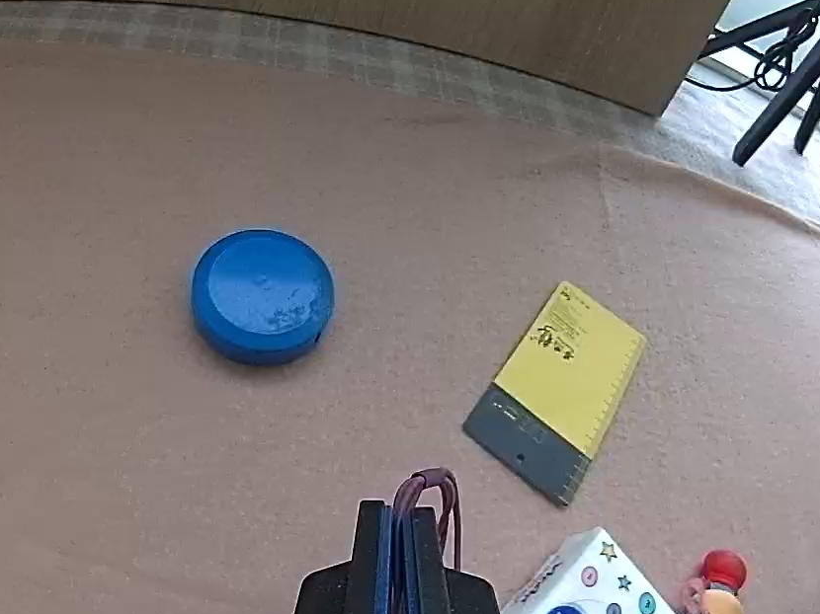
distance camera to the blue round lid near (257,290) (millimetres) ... 201
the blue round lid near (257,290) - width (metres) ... 0.049
